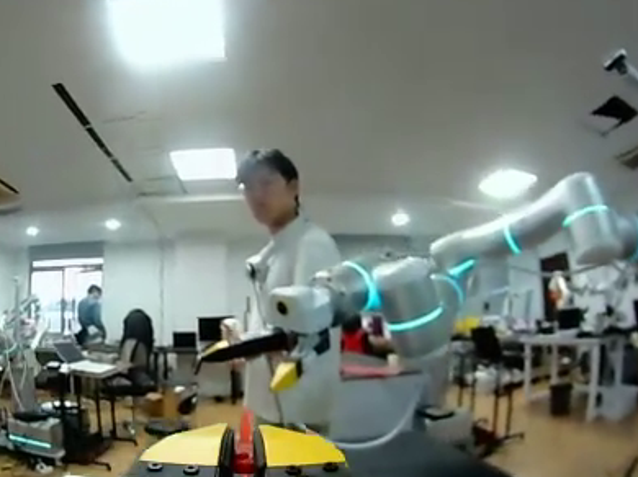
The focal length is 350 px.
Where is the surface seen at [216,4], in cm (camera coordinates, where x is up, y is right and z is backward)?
(124.0, -44.7, -144.6)

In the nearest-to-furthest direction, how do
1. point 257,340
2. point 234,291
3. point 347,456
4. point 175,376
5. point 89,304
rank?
point 257,340 < point 347,456 < point 89,304 < point 175,376 < point 234,291

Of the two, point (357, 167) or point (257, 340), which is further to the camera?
point (357, 167)

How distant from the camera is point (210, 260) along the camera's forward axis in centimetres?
491.4

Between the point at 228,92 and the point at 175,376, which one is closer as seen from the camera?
the point at 228,92

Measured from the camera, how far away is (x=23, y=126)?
190.9 cm

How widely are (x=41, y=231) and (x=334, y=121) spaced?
14.164 feet

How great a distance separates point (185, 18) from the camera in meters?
1.49

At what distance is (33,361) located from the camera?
1956mm

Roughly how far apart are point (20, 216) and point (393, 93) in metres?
4.40

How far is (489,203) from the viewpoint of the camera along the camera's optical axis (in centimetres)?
496.2

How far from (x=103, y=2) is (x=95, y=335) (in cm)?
372.3

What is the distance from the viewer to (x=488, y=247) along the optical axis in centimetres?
80.6

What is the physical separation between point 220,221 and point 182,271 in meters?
1.01

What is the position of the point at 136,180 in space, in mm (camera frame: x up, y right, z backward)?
(668, -1907, -3306)

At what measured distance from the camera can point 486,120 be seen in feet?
9.07

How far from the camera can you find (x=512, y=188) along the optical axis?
4.29 metres

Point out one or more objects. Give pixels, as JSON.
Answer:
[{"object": "tape", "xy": [246, 448]}]
